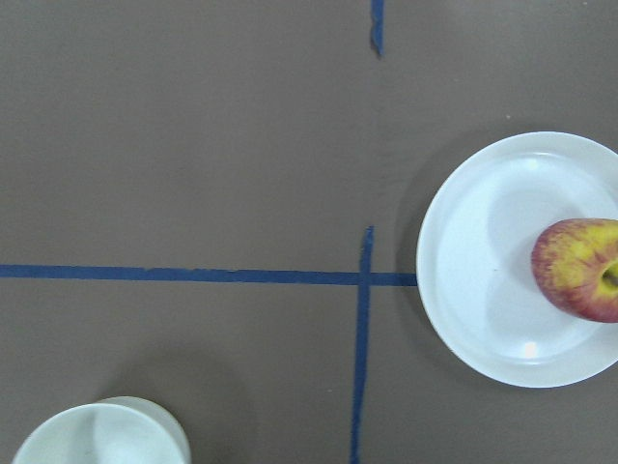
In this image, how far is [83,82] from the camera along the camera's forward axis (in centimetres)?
34.8

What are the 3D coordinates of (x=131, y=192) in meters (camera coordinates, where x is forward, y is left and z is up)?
(0.347, 0.137, 0.032)

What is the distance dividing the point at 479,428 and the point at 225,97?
1.062ft

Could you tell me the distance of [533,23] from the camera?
1.156ft

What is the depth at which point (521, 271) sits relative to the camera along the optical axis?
0.35 metres

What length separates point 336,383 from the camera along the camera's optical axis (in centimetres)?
34.6

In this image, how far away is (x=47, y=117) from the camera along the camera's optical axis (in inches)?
13.66

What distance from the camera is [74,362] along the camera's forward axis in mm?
345

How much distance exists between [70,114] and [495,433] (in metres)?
0.41

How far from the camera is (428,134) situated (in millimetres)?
350

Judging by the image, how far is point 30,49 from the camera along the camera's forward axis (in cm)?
34.8

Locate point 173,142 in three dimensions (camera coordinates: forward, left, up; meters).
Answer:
(0.348, 0.105, 0.071)

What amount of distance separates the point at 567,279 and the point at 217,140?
0.909ft

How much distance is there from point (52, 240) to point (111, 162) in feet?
0.25

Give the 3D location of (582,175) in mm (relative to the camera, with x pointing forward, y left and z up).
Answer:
(346, -211, 46)

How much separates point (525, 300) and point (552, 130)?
0.14m

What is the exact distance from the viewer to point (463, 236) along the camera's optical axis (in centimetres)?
34.4

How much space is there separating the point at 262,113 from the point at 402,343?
209 mm
